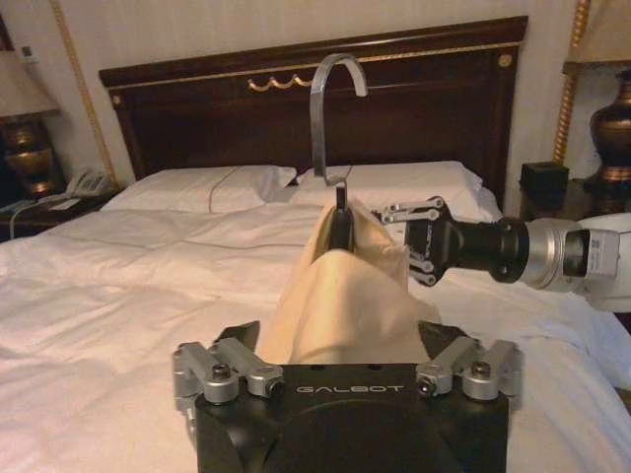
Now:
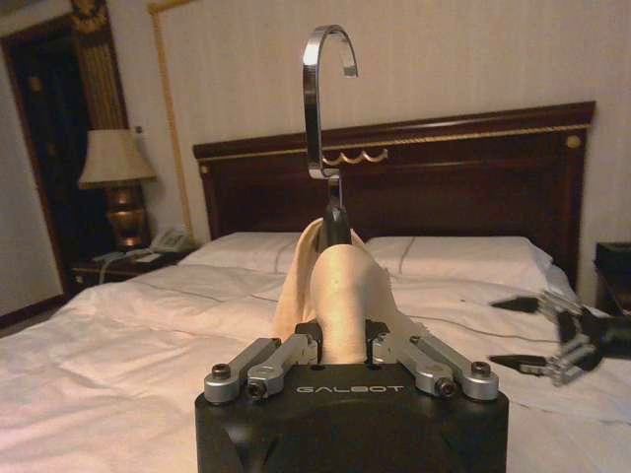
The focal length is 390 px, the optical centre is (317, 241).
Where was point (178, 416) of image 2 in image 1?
[115, 378]
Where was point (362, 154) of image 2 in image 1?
[293, 77]
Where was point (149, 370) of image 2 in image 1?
[77, 331]
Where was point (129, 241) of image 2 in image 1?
[40, 187]
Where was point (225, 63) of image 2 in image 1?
out of view
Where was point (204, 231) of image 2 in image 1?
[127, 170]
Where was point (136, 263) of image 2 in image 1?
[52, 211]
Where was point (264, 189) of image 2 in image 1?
[189, 120]
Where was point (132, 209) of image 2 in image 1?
[36, 149]
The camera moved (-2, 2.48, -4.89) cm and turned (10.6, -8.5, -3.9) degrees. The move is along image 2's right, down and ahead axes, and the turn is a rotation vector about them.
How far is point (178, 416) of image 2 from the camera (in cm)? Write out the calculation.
Same point in image 1: (115, 378)
Lens distortion: small
Corrected for the turn = (115, 378) rotated by (-10.6, 8.5, 3.9) degrees = (160, 440)
Parallax in y = 440 - 416 = 24 px
Pixels from centre = 440 - 241 = 199 px
Depth = (focal length × move down - pixels from centre × move ahead) / parallax = (390 × 2.48 - 199 × (-4.89)) / 24 = (967.2 - (-973.11)) / 24 = 1940.31 / 24 = 80.8 cm
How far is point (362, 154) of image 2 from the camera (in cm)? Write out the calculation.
Same point in image 1: (293, 77)
Lens distortion: small
Corrected for the turn = (293, 77) rotated by (-10.6, 8.5, 3.9) degrees = (359, 157)
Parallax in x = 359 - 362 = -3 px, too small to triangulate
Estimated depth ≈ 189.1 cm
